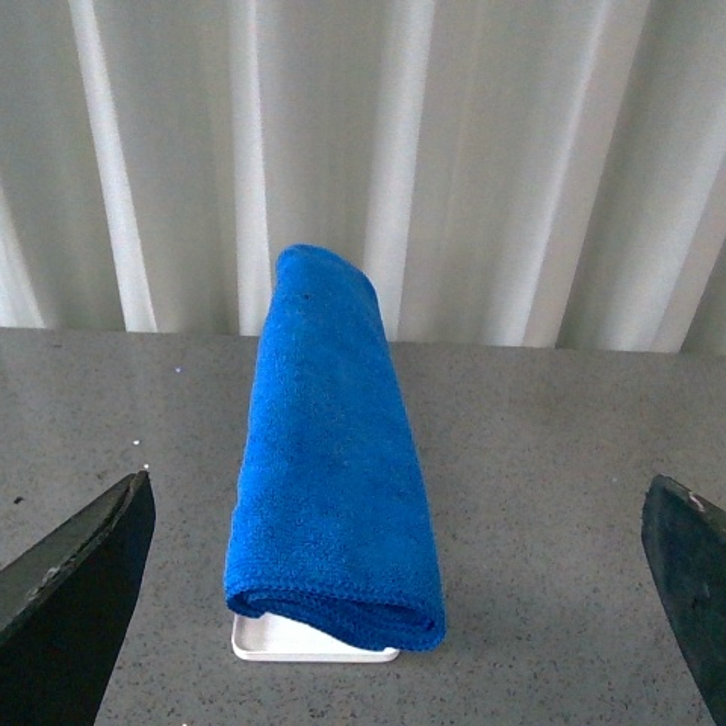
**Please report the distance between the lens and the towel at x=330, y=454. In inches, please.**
Around 13.0 in

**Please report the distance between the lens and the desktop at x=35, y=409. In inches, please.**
Around 23.0 in

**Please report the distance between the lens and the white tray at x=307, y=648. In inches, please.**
Around 14.8 in

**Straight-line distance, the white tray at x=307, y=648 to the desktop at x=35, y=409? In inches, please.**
Around 14.7 in

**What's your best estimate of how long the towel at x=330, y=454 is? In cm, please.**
Around 30.7 cm

